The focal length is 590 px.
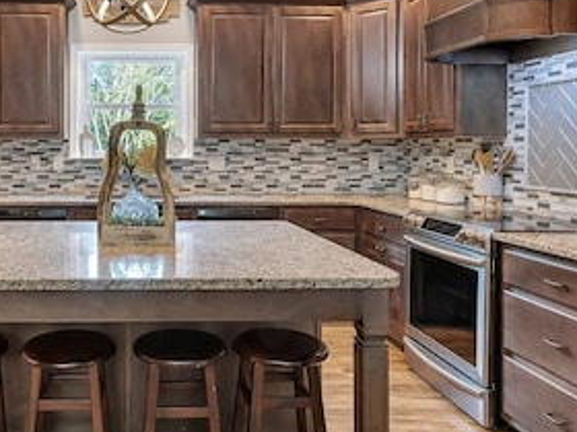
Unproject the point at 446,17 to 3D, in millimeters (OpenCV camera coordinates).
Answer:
(792, -1048, 3213)

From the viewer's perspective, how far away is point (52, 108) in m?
4.22

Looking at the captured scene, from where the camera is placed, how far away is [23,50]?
4.09 meters

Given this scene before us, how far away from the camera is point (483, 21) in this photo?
2.90m

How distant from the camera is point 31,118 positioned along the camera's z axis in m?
4.19

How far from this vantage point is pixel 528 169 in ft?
12.5

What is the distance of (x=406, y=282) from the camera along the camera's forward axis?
3.88 metres

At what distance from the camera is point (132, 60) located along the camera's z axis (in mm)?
4690

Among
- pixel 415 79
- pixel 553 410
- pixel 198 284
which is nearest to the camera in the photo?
pixel 198 284

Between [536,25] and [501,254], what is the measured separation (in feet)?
3.41

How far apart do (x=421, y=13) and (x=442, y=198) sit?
1.30 metres

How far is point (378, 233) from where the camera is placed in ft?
14.4

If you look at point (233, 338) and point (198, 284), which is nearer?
point (198, 284)

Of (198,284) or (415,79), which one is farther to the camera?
(415,79)

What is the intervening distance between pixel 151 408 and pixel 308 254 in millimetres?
732

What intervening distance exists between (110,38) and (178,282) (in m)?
3.55

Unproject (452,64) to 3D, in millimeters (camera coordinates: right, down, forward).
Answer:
(1002, -982, 3973)

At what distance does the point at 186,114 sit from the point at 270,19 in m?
1.03

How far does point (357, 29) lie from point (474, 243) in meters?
2.22

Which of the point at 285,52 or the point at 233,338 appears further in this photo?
the point at 285,52

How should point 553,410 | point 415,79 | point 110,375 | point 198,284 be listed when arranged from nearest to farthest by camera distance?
point 198,284 < point 110,375 < point 553,410 < point 415,79

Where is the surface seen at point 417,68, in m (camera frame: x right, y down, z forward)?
(0.87, -1.06, 4.37)

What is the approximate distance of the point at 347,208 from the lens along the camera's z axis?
15.1ft
